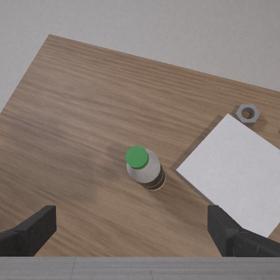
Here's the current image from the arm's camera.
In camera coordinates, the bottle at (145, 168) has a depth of 336 mm.
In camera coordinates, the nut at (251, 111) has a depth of 464 mm.
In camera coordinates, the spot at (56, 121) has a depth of 553 mm.
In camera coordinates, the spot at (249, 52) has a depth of 1394 mm.
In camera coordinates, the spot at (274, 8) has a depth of 1461 mm.
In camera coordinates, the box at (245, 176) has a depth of 401 mm.
